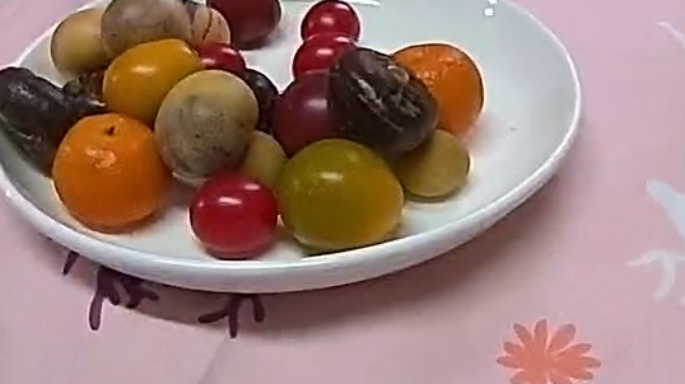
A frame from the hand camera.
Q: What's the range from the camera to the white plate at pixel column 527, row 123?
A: about 335 mm
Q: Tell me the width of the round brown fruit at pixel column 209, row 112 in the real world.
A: about 37 mm
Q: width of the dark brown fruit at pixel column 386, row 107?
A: about 42 mm
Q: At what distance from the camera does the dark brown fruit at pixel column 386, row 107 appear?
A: about 269 mm
